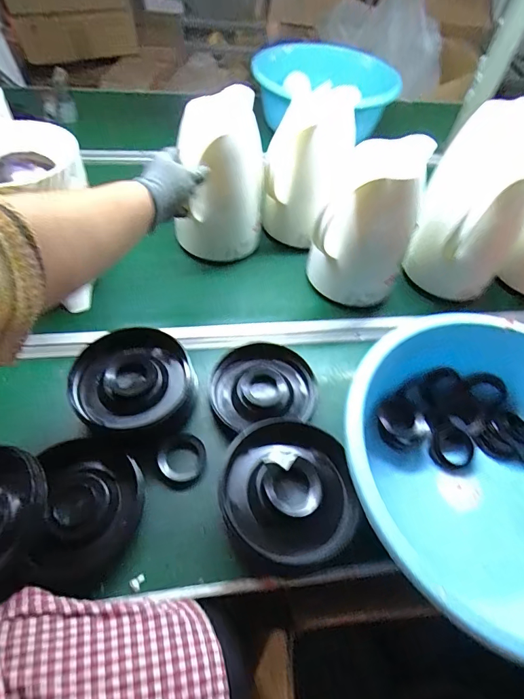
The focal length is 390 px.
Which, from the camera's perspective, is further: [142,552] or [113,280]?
[113,280]

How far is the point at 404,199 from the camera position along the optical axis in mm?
553

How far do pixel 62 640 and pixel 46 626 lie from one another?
22 mm

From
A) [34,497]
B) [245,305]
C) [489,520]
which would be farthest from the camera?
[245,305]

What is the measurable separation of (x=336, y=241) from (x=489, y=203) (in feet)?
0.726

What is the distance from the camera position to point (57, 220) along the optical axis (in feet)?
1.308

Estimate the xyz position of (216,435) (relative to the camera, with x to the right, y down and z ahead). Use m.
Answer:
(-0.063, 0.120, 0.540)

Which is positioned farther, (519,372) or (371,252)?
(371,252)

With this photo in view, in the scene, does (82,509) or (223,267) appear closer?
(82,509)

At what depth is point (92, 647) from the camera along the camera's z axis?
34.5cm

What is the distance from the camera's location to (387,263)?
0.631m

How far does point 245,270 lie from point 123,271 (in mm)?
220

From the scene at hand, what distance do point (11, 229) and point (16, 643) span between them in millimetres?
360

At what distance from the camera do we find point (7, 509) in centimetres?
43.7

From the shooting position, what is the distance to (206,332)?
2.071 feet

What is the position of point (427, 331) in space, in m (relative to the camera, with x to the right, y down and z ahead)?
(0.220, -0.024, 0.513)

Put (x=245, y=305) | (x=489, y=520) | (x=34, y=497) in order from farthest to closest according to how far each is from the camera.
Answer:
1. (x=245, y=305)
2. (x=489, y=520)
3. (x=34, y=497)

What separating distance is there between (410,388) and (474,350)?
100mm

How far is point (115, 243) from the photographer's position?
44.9 centimetres

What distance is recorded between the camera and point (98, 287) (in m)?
0.636

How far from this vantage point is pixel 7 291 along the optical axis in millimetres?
314

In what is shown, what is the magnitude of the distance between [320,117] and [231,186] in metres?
0.172

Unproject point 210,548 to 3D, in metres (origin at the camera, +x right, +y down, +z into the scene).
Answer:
(-0.062, 0.238, 0.463)
